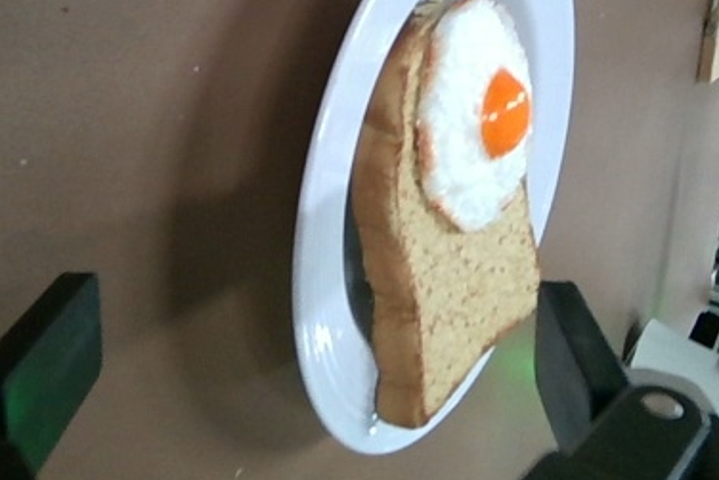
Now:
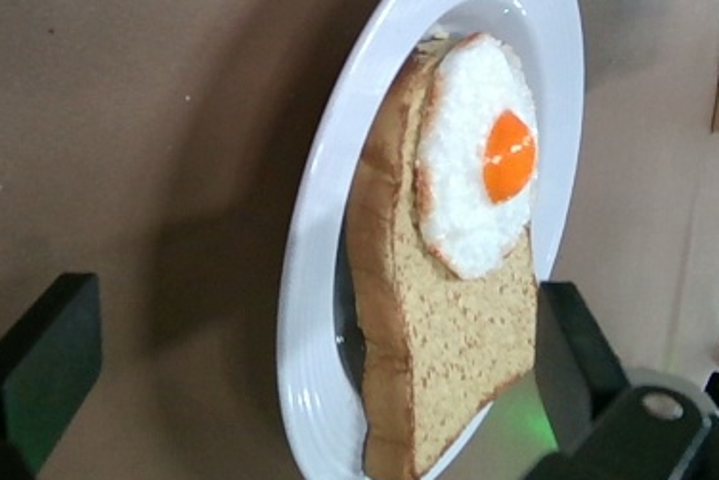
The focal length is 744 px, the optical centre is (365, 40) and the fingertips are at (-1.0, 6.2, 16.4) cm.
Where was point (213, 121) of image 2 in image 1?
[221, 91]
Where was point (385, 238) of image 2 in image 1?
[389, 195]
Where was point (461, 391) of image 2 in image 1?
[466, 337]
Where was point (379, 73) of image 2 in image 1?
[379, 40]
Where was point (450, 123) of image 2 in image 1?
[448, 83]
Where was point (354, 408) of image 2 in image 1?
[366, 357]
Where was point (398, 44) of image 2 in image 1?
[396, 10]
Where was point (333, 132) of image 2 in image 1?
[338, 99]
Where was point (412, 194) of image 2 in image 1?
[413, 152]
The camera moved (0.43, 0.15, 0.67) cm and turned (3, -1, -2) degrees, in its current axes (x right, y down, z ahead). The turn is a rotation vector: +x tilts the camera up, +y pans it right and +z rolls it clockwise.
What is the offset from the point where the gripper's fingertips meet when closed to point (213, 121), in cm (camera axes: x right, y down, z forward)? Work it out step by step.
Match in image 1: (221, 91)
Lens distortion: small, but there's too little parallax to triangulate reliably
Depth ≈ 21.1 cm
Right of the camera = (x - centre x) * depth / focal length = (213 - 365) * 21.1 / 744 = -4.3 cm
Down from the camera = (y - centre y) * depth / focal length = (121 - 40) * 21.1 / 744 = 2.3 cm
From the fingertips = (right, down, depth) - fingertips = (-4.3, 2.3, 21.1) - (-1.0, 6.2, 16.4) = (-3.3, -3.9, 4.7) cm
Is that point where the fingertips would close? no
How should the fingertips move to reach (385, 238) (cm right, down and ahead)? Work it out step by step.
Match in image 1: (389, 195)
Lens distortion: small, but there's too little parallax to triangulate reliably
Depth ≈ 24.2 cm
Right of the camera = (x - centre x) * depth / focal length = (385 - 365) * 24.2 / 744 = 0.7 cm
Down from the camera = (y - centre y) * depth / focal length = (238 - 40) * 24.2 / 744 = 6.4 cm
From the fingertips = (right, down, depth) - fingertips = (0.7, 6.4, 24.2) - (-1.0, 6.2, 16.4) = (1.7, 0.2, 7.8) cm
Is that point where the fingertips would close? no
